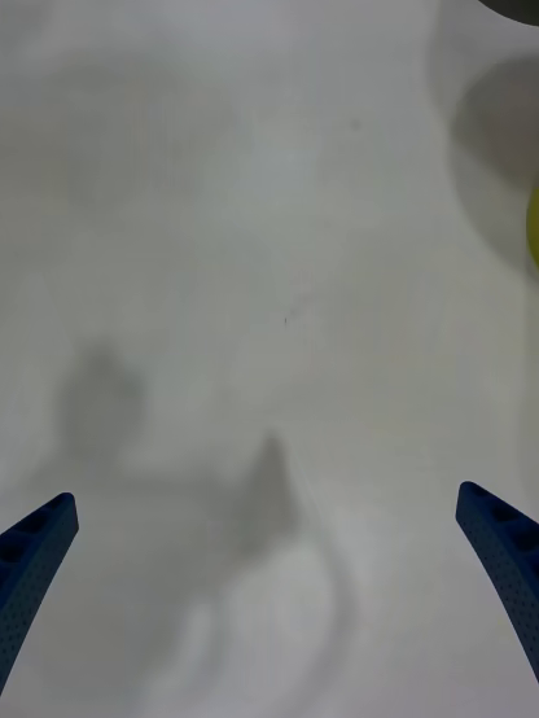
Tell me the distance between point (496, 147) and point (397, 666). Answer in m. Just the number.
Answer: 0.379
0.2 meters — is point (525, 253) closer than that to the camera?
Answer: no
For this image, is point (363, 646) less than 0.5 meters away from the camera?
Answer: yes
